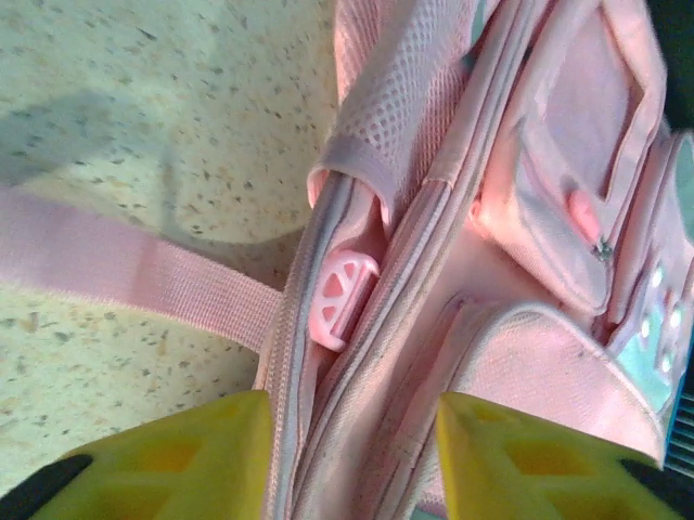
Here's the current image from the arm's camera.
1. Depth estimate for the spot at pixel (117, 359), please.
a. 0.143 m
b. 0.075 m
a
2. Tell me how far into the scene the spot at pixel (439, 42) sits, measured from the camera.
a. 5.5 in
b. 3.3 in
a
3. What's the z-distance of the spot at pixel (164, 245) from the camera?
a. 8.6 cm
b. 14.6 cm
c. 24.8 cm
b
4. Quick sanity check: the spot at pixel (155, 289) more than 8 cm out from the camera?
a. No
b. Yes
b
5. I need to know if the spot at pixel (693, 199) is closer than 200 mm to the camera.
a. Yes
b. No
b
